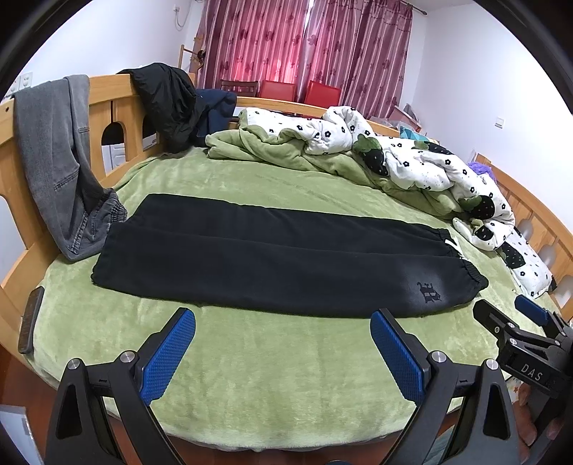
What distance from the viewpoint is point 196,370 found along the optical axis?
24.6cm

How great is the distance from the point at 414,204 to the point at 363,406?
2.793 ft

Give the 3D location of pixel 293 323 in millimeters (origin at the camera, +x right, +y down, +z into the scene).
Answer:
(17, 118, 333)

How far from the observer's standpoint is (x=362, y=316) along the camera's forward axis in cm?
35.8

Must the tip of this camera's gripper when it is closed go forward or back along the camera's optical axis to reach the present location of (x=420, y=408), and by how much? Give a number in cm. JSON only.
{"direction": "back", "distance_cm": 8.5}

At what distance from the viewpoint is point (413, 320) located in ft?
1.20

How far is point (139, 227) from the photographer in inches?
15.36

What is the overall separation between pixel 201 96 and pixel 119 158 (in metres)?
0.85

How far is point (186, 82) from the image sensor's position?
66.3cm

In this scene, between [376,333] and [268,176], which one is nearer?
[376,333]

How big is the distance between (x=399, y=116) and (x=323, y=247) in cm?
231.1

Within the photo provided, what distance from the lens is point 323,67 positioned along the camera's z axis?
1.75 meters

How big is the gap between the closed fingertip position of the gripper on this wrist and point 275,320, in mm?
217

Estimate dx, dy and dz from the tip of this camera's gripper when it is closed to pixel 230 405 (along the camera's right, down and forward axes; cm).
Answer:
(-6.5, 16.2, 9.0)

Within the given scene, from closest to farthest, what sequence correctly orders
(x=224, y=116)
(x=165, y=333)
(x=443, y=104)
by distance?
(x=165, y=333) → (x=224, y=116) → (x=443, y=104)

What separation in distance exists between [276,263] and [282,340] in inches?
5.75

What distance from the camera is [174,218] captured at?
0.48 meters

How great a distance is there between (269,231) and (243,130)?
0.60 metres

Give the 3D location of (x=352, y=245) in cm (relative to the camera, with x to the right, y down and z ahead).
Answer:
(16.9, -0.6, 51.6)

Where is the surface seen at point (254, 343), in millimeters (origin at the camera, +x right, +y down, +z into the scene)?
(-41, 137, 295)

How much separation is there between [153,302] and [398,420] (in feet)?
1.40

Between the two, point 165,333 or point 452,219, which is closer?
point 165,333

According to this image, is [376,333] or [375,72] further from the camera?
[375,72]

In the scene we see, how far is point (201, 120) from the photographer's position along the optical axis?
87.5 centimetres

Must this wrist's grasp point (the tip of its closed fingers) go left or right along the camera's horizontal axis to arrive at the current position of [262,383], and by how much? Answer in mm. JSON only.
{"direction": "left", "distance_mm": 26}

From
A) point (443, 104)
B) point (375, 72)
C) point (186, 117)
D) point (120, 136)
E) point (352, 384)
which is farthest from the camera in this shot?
point (375, 72)

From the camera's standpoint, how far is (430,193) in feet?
2.53
